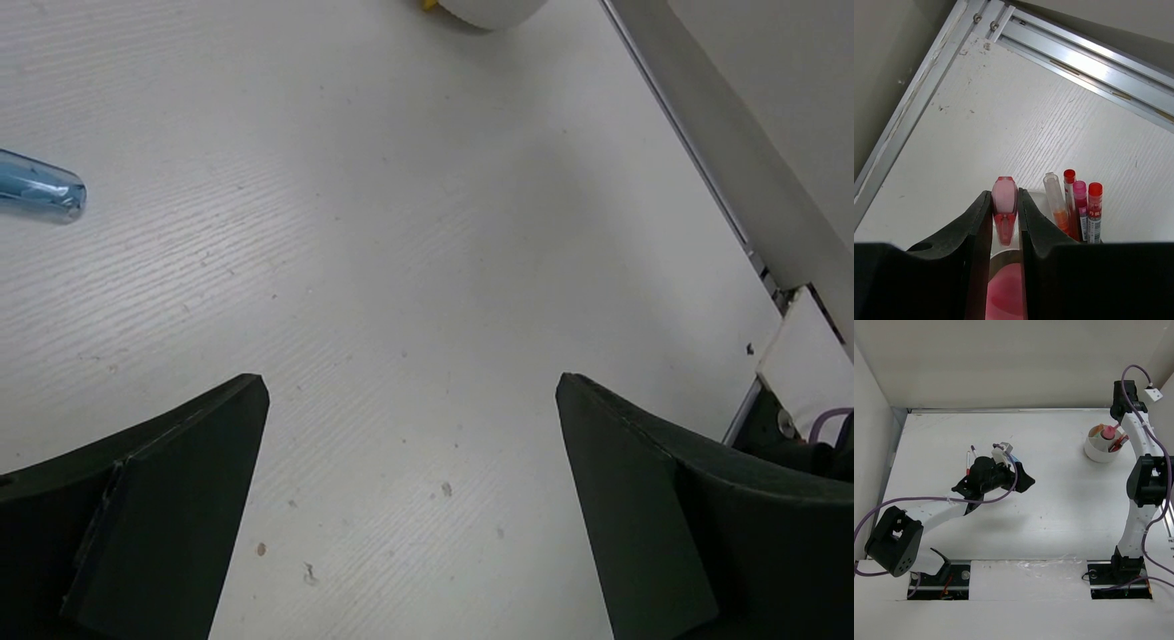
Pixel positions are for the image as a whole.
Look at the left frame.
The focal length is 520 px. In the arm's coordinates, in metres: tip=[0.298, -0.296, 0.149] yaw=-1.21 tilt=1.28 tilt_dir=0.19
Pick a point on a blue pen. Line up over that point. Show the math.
Blue pen: at (37, 184)
Going straight down, the gripper lands at: (279, 440)
Gap right in the image ~ -0.120 m
Gap up in the image ~ 0.100 m
Image right, in the arm's axes = (cos(yaw), sin(yaw)) = (cos(-1.21), sin(-1.21)) = (0.353, -0.936)
Image up, in the arm's axes = (-sin(yaw), cos(yaw)) = (0.936, 0.353)
Move = gap right * image right + gap up * image up = -0.120 * (0.353, -0.936) + 0.100 * (0.936, 0.353) = (0.051, 0.148) m
Target = tip + move = (0.298, -0.296) + (0.051, 0.148) = (0.349, -0.148) m
Distance to move = sqrt(0.051**2 + 0.148**2) = 0.157 m
Lined up to begin with (within 0.02 m)? 0.157 >= 0.02, so no
